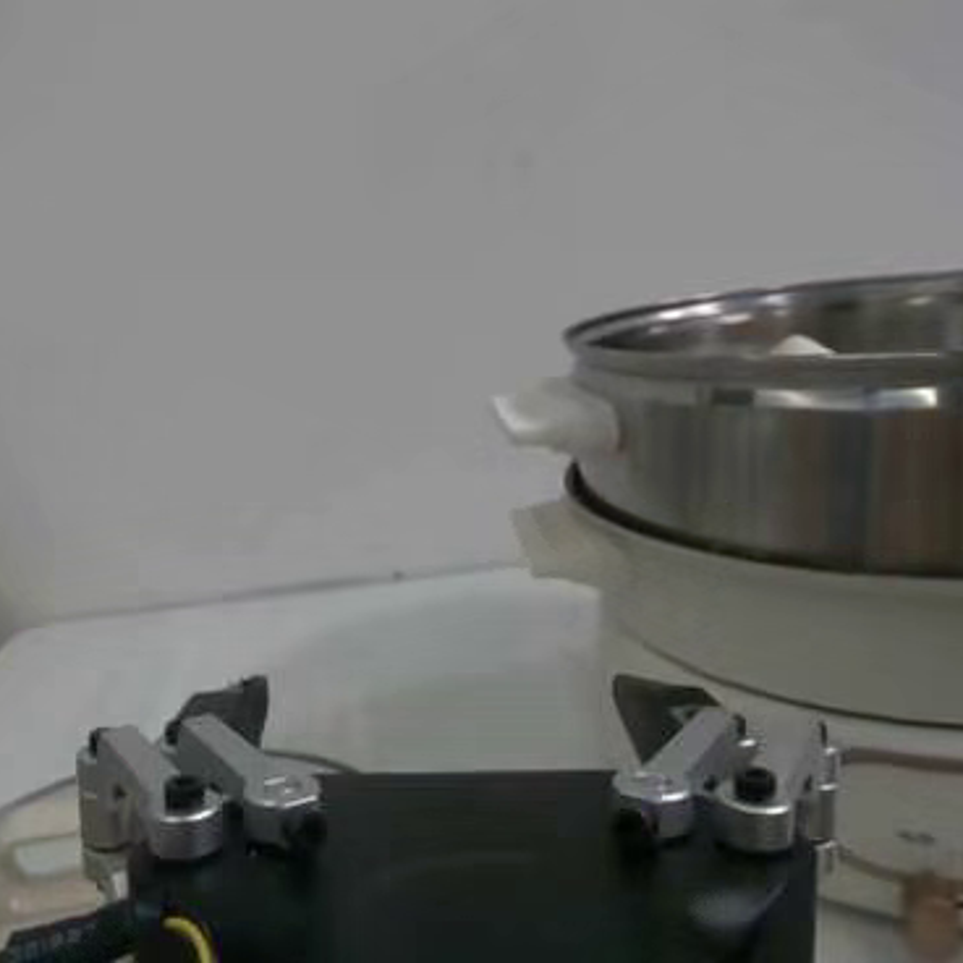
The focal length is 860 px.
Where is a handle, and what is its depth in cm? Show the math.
Pixel: (550, 417)
Edge pixels: (495, 416), (616, 416)
Span in pixels = 616 − 495 = 121 px
Physical span ≈ 5.3 cm
Distance = focal length × physical span / span in pixels = 860 × 5.3 / 121 = 37.7 cm
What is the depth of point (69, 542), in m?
0.710
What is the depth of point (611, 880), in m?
0.140
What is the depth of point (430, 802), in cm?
16.6
